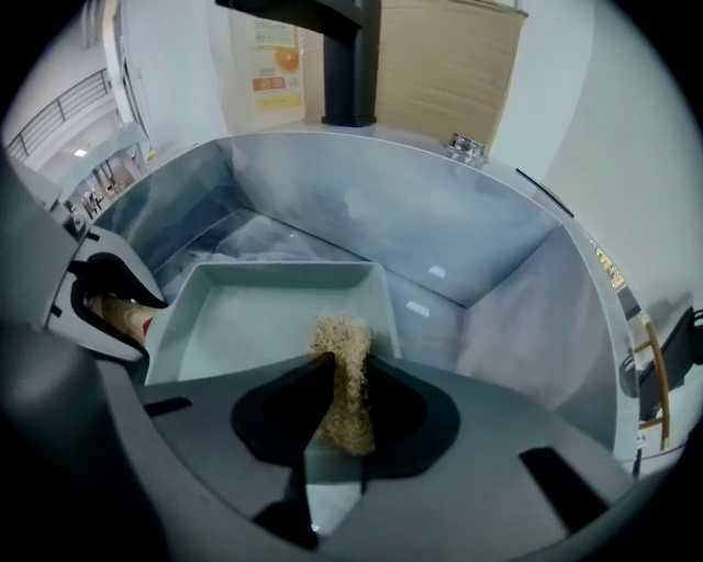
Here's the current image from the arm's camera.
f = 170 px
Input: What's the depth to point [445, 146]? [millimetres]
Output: I'd estimate 116 mm.
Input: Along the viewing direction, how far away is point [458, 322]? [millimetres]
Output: Roughly 163 mm.
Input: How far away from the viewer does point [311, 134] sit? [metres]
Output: Around 0.116 m.
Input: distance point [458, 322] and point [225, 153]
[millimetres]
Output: That's roughly 391 mm.
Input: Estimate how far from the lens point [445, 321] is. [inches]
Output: It's about 6.4 in away.
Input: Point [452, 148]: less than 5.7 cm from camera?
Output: Nope.
